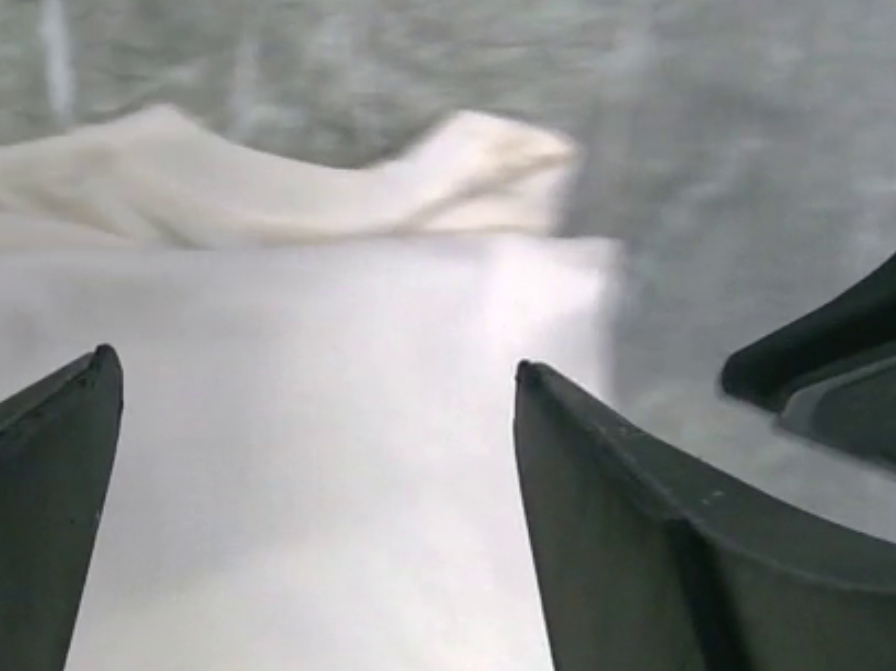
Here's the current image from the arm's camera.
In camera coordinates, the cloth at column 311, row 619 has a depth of 12 inches.
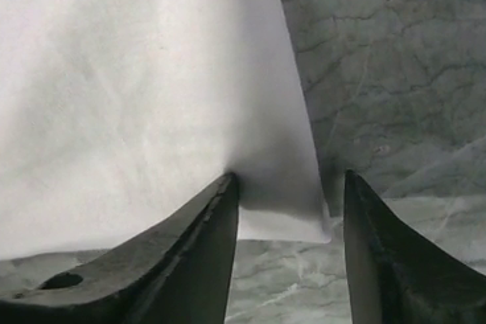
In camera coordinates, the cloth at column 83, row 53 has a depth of 5 inches.
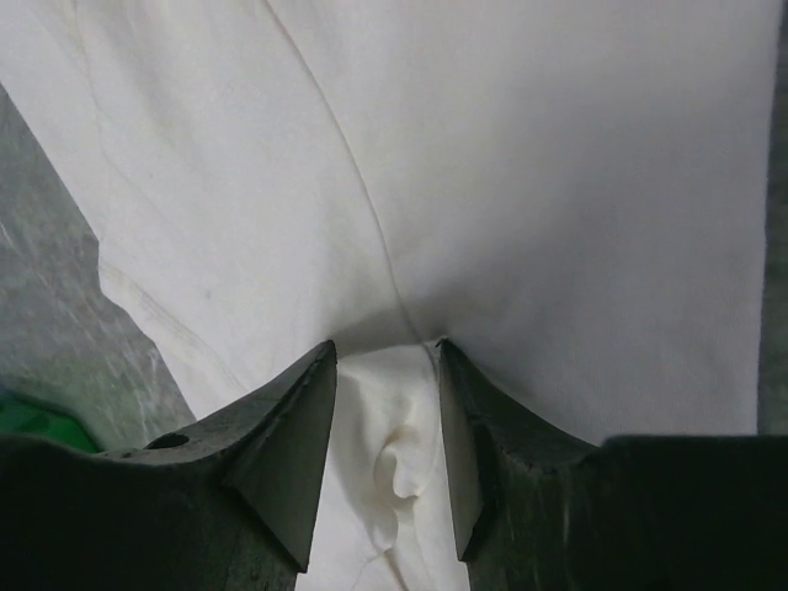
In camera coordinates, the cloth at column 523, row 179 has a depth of 5 inches.
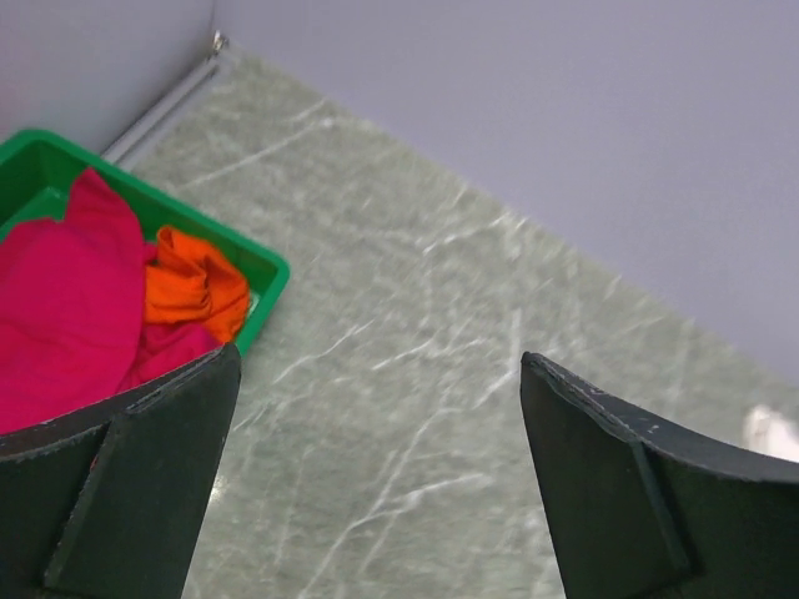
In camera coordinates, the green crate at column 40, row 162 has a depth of 16 inches.
